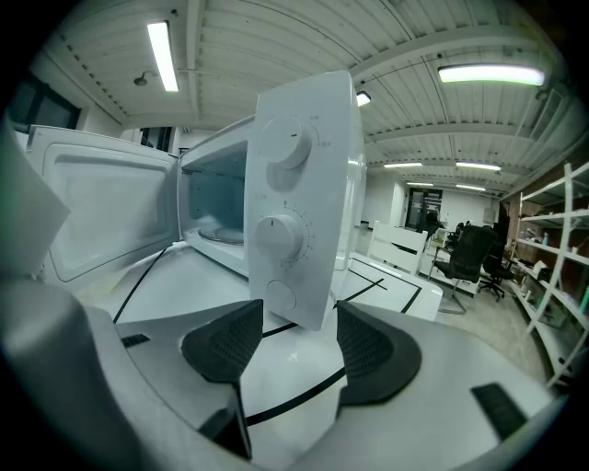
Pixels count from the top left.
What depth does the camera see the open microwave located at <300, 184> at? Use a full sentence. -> In camera coordinates, the open microwave located at <300, 184> has a depth of 10.1 centimetres.
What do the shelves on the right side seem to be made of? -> They seem to be made of white-painted metal.
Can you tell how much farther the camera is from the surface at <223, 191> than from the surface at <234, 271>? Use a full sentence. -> The difference in camera distance, the surface at <223, 191> minus the surface at <234, 271>, is 20.1 centimetres.
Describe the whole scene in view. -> A gripper with two black-padded fingers is in front of a white microwave with its door open, on a white surface marked with black lines. Behind it is a large room with office chairs, white shelving on the right and bright lights on a ribbed ceiling.
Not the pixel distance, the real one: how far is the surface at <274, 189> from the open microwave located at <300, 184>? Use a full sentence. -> The vector from the surface at <274, 189> to the open microwave located at <300, 184> has a length of 2.4 centimetres.
